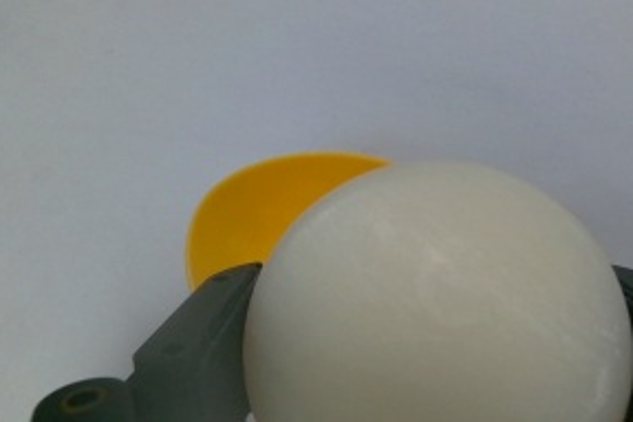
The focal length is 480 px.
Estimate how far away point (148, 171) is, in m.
0.219
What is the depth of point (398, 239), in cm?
6.9
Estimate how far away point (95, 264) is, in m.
0.208
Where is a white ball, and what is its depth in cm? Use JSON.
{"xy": [440, 363], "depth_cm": 6.4}
